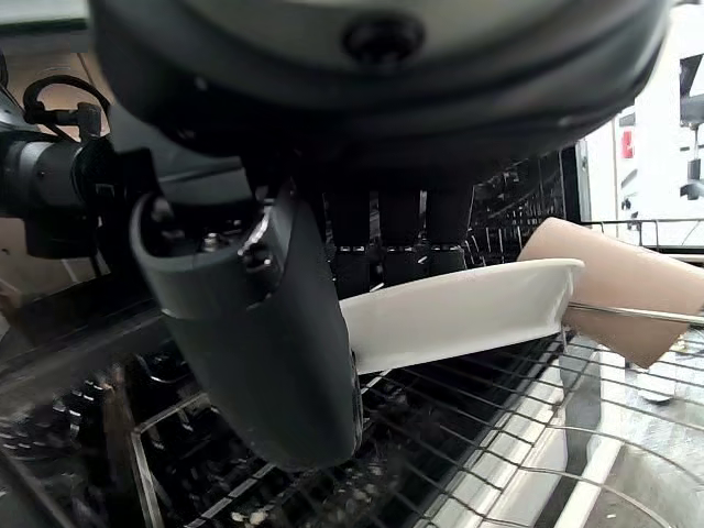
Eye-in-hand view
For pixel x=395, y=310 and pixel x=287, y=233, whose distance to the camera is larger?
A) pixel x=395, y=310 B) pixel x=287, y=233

A) pixel x=395, y=310

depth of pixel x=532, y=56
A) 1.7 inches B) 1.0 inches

A) 1.7 inches

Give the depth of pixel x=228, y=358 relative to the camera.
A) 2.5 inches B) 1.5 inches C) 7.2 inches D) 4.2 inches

A) 2.5 inches

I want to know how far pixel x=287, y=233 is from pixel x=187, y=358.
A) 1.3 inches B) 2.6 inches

A) 1.3 inches

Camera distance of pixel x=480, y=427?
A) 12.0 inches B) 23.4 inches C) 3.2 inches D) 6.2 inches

A) 12.0 inches

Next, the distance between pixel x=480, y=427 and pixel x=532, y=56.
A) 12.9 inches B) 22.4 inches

A) 12.9 inches

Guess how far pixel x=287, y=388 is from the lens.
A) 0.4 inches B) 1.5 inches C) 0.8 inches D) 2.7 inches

D) 2.7 inches

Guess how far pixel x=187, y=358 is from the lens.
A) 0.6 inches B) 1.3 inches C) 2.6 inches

C) 2.6 inches

